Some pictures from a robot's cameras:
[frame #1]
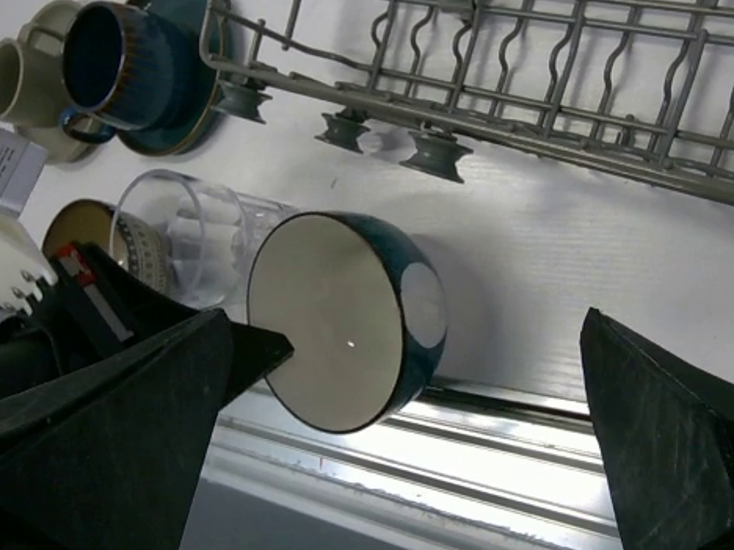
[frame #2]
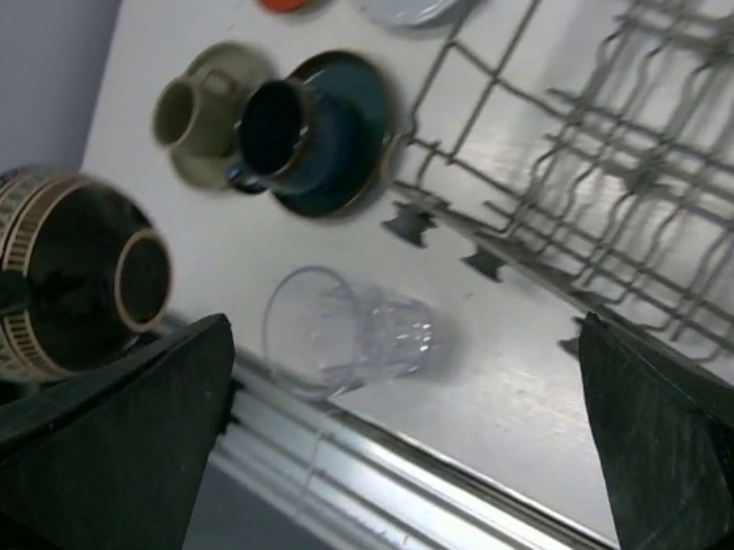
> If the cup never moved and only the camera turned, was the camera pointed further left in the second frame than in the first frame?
Yes
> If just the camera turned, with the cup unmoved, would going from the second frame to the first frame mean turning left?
No
